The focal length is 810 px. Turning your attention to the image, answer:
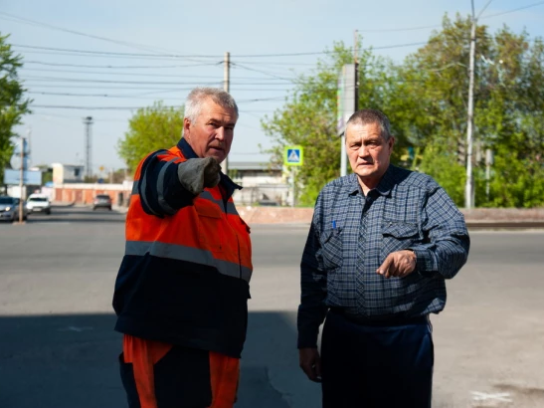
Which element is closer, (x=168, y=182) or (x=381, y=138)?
(x=168, y=182)

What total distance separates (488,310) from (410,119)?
3860cm

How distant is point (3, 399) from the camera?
19.6ft

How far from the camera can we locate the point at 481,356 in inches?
299

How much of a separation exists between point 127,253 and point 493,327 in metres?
6.87

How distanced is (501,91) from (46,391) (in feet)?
142

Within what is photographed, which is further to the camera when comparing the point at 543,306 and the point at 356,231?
the point at 543,306

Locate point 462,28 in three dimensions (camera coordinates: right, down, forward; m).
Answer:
(11.08, -10.18, 46.85)

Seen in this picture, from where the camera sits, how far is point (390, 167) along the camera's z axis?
11.9 ft

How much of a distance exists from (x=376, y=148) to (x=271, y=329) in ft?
18.2

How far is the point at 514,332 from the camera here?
8.77 m

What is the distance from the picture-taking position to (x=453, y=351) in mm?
7830

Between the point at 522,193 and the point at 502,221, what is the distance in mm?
5307

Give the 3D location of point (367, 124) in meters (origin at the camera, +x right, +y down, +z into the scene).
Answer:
(0.42, -0.35, 3.54)

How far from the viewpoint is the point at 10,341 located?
26.6ft

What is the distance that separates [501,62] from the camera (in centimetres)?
4250

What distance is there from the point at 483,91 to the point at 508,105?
2234mm

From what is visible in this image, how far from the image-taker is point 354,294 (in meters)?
3.45

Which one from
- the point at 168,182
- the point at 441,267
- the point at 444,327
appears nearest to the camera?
the point at 168,182

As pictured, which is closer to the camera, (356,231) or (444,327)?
(356,231)

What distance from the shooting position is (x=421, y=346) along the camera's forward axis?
3.44 meters

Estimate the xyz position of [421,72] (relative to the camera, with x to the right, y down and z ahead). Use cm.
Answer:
(875, -773, 4739)

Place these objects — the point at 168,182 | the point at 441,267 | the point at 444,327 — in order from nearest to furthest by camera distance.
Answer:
the point at 168,182, the point at 441,267, the point at 444,327
